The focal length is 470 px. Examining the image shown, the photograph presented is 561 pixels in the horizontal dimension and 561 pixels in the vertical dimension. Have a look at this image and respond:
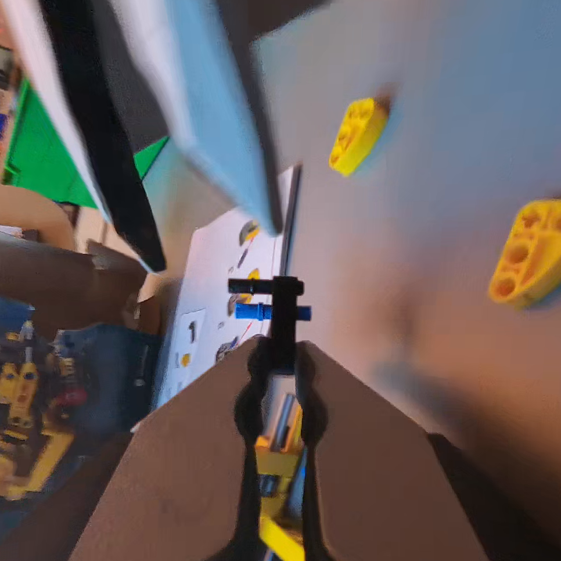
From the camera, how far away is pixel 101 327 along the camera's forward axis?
27.6cm

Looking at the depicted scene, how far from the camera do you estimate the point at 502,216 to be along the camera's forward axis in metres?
0.13

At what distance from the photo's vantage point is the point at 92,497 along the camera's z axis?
0.243ft

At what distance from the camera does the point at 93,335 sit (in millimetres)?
272

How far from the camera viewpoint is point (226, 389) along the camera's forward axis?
0.10 m

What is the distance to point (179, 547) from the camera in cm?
6.4

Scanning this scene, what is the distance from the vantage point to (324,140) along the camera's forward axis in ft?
0.71

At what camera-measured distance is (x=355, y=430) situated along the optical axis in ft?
0.30

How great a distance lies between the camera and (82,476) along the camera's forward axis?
79 mm
